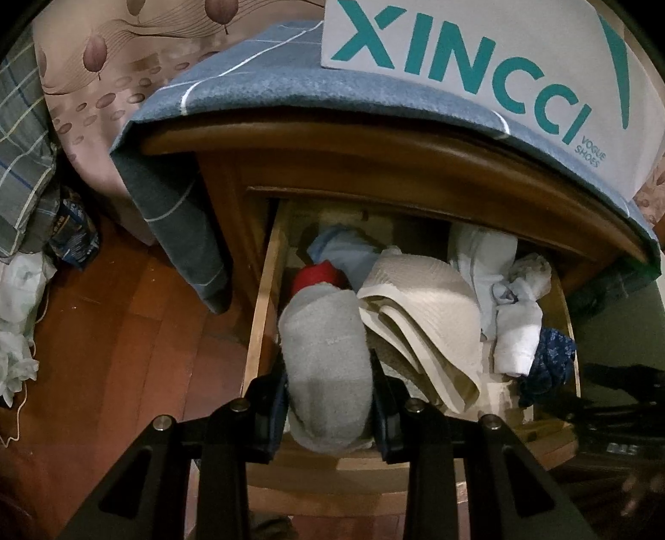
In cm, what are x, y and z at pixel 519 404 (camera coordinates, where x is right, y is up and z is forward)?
(24.2, -16.8, 23.9)

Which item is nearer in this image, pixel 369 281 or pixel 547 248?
pixel 369 281

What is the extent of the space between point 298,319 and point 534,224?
22.1 centimetres

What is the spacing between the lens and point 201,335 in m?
0.532

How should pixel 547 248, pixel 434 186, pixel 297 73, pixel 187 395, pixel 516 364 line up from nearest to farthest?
pixel 297 73, pixel 434 186, pixel 516 364, pixel 547 248, pixel 187 395

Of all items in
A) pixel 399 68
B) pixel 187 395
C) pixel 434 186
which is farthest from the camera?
pixel 187 395

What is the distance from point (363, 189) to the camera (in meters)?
0.177

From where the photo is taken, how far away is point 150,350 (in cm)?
49.6

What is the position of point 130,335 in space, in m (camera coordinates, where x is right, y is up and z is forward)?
(-0.510, -0.158, 0.503)

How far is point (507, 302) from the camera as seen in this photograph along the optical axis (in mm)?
278

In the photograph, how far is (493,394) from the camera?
24.9 centimetres

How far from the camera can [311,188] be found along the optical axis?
0.181 m

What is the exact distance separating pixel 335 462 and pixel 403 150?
0.668 ft

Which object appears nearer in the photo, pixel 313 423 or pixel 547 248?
pixel 313 423

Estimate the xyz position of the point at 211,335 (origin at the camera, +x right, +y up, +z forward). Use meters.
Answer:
(-0.273, -0.146, 0.535)

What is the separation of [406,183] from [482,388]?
9.96 inches

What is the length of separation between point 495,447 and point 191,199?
0.232m

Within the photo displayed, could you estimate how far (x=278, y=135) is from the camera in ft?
0.341

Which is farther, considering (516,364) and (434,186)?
(516,364)

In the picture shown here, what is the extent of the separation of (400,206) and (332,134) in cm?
10.2

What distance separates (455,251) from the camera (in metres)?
0.270

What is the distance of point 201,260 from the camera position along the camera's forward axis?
0.803 ft

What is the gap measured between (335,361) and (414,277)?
0.398 feet
